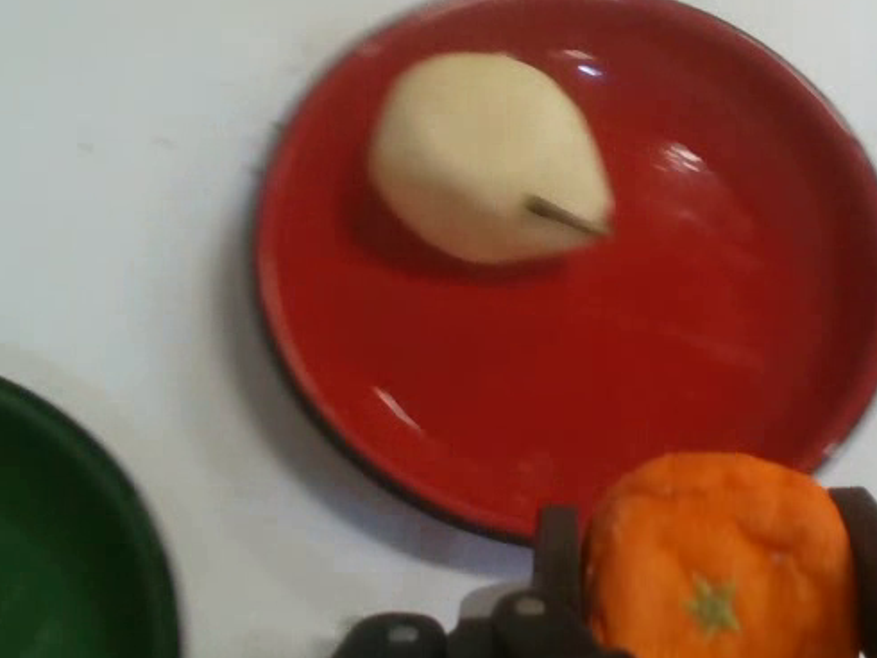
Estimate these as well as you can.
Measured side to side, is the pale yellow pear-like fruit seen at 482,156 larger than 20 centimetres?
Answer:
no
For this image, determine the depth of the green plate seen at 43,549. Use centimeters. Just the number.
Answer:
35.8
